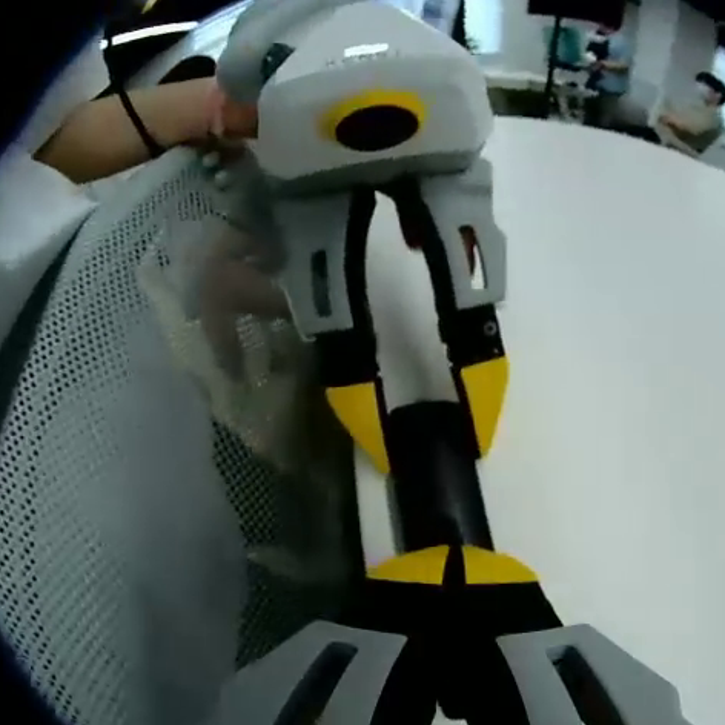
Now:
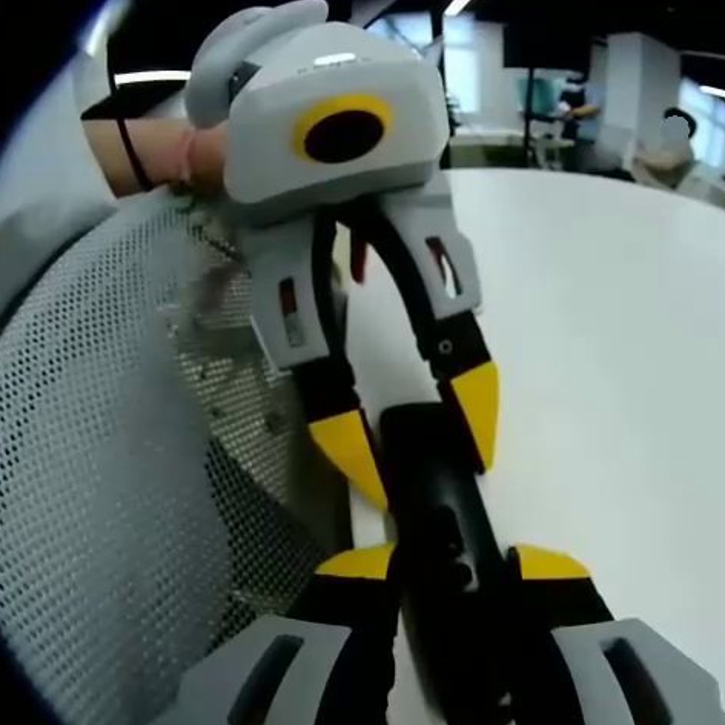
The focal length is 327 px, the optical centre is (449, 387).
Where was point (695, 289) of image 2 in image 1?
[715, 277]
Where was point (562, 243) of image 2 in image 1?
[586, 211]
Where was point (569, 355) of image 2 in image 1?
[584, 343]
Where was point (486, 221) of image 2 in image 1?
[506, 179]
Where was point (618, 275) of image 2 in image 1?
[640, 254]
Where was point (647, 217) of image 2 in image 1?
[673, 188]
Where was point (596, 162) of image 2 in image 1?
[620, 114]
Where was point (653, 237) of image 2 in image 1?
[678, 212]
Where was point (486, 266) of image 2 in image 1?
[505, 232]
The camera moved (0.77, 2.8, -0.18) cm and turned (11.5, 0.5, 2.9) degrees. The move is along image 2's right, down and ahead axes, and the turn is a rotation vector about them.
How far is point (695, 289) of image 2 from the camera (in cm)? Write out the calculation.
Match in image 1: (715, 277)
Lens distortion: too large to triangulate
Depth ≈ 27.4 cm
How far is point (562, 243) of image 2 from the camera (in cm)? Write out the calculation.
Match in image 1: (586, 211)
Lens distortion: too large to triangulate
Depth ≈ 32.5 cm
